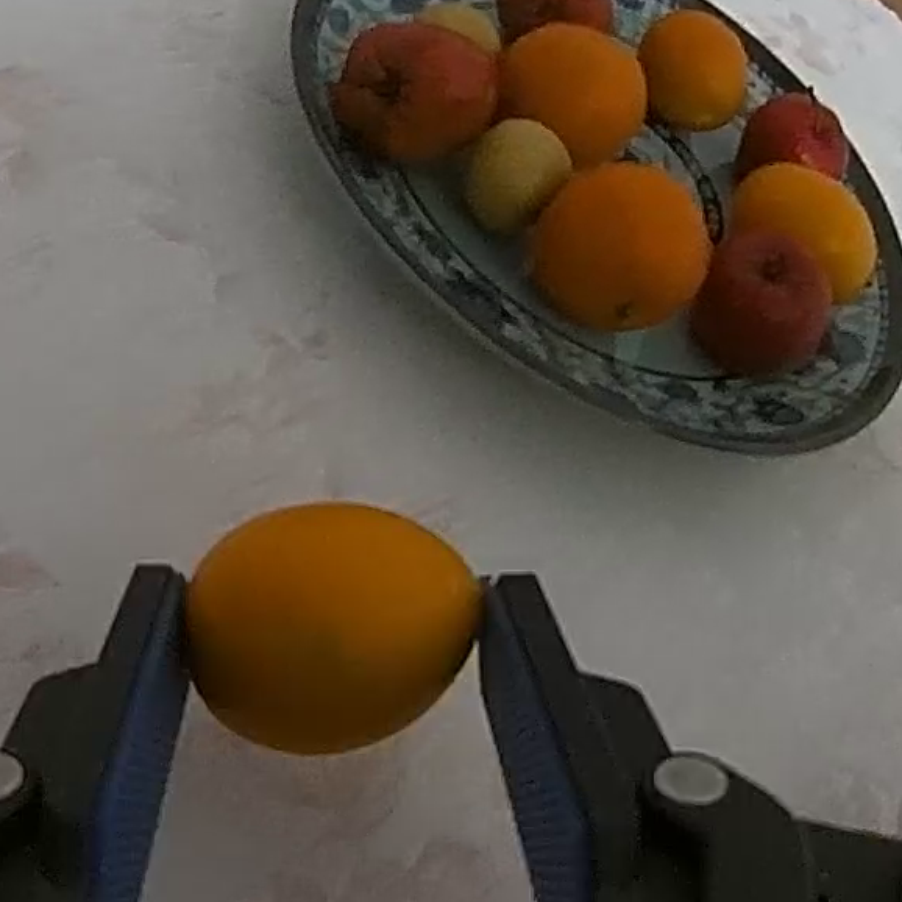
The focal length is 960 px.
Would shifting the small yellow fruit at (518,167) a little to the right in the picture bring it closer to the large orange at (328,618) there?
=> no
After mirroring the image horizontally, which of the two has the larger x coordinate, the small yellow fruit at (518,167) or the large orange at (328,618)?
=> the large orange
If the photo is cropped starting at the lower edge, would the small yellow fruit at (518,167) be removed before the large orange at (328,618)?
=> no
